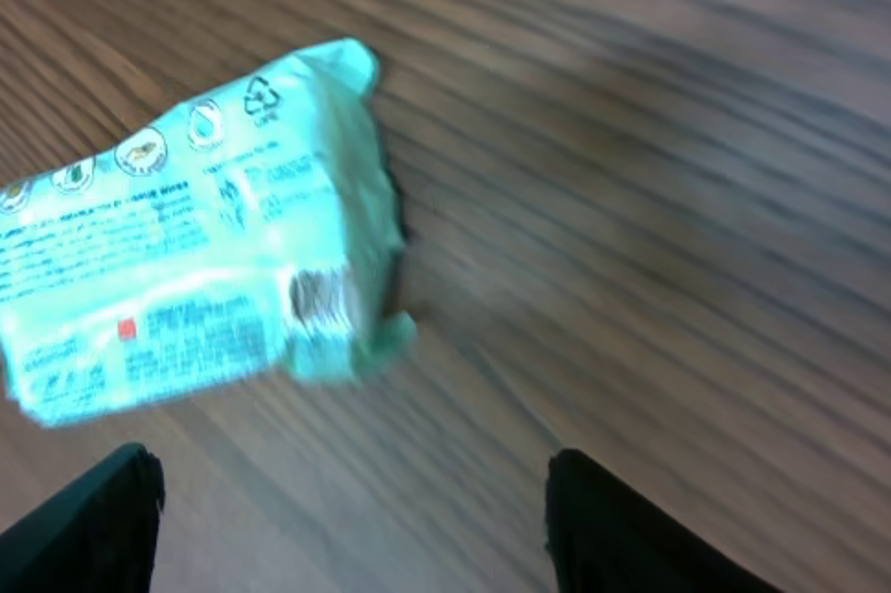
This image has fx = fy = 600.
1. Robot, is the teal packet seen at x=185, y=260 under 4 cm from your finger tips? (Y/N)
N.
